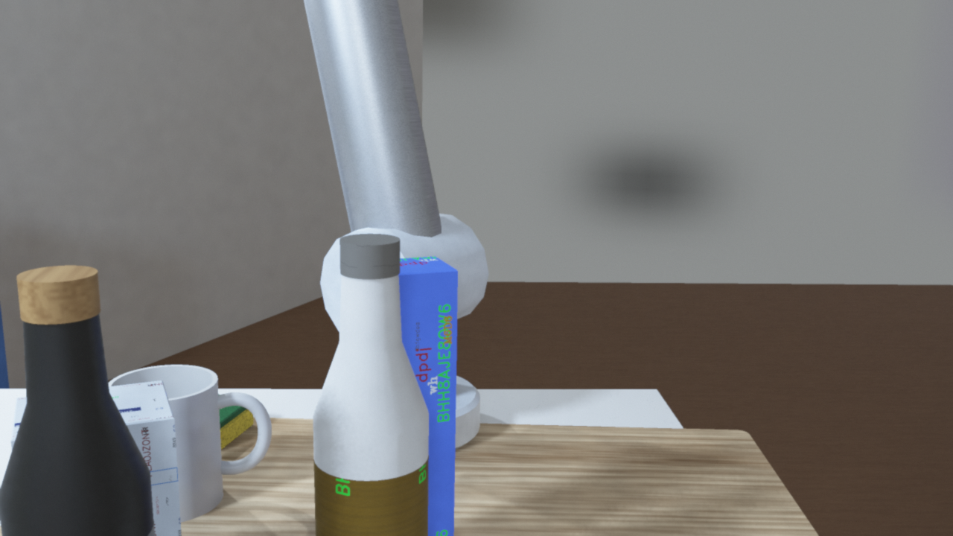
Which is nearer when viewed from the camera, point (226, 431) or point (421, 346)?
point (421, 346)

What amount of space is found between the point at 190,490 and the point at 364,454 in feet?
0.792

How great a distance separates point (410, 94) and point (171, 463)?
14.53 inches

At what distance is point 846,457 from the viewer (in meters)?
2.979

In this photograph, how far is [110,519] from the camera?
36.6 cm

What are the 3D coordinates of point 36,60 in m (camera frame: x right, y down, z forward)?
(-1.523, -0.718, 3.094)

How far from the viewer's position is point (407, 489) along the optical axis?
1.485 feet

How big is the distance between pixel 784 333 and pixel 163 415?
4236 millimetres

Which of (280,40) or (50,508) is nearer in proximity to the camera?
(50,508)

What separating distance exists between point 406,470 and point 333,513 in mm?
43

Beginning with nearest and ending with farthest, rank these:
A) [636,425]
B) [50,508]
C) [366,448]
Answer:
[50,508] → [366,448] → [636,425]

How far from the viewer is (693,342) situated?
4.176 metres

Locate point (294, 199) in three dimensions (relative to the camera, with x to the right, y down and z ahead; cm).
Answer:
(-92.2, -34.9, 452.5)

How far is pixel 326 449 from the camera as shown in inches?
17.60

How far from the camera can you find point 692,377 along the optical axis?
3708mm

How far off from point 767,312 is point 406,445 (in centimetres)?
455.5

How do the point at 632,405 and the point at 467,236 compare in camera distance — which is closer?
the point at 467,236

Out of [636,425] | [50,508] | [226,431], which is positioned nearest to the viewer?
[50,508]

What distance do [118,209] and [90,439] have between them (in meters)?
3.385

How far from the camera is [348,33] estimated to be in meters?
0.700

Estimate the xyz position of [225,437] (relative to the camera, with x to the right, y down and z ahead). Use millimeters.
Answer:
(-208, 140, 741)

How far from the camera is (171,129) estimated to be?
3706 millimetres

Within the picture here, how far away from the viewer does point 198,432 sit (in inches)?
24.38
